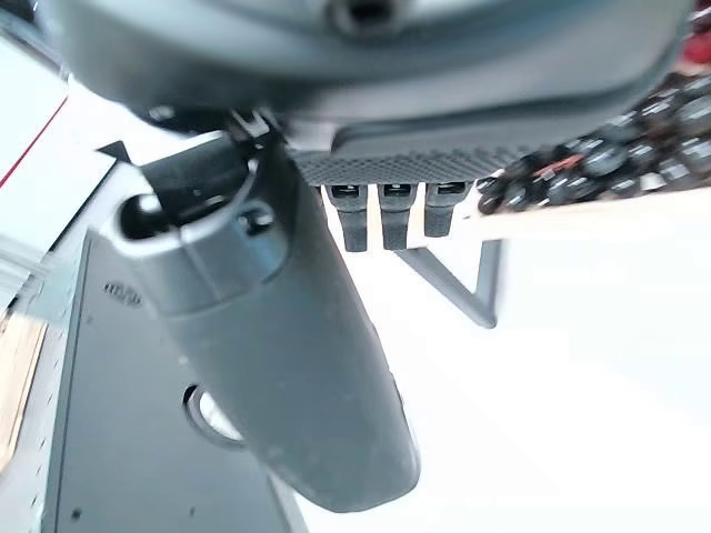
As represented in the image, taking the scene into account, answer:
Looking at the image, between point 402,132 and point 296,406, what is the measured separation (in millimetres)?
50

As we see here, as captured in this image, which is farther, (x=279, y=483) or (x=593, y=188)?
(x=279, y=483)

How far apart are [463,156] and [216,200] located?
0.161 feet

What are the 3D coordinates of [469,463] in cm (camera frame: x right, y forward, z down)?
(16.8, 47.8, 27.1)

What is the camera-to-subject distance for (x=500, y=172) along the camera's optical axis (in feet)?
0.74

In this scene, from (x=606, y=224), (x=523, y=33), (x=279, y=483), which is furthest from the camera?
(x=279, y=483)

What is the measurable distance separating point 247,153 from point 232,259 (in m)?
0.02

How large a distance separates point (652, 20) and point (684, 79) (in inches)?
7.76

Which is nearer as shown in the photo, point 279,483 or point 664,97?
point 664,97

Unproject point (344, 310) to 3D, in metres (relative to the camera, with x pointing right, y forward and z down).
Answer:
(-0.001, 0.061, 0.006)

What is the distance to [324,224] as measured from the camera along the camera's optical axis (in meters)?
0.06

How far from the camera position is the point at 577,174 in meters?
0.20

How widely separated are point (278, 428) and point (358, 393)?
16 millimetres

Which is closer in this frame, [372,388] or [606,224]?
[372,388]

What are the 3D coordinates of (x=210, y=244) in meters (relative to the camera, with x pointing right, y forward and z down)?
(-0.020, 0.048, -0.004)

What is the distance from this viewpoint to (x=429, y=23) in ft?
0.12

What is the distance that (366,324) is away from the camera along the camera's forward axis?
2.63 inches

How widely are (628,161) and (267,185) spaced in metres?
0.21

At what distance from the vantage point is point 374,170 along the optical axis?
3.16 inches

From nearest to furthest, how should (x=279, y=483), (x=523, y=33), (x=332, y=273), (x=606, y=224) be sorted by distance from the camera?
(x=523, y=33) < (x=332, y=273) < (x=606, y=224) < (x=279, y=483)

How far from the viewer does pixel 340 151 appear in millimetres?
62

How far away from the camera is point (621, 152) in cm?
17.9

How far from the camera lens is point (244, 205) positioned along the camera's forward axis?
0.163 feet
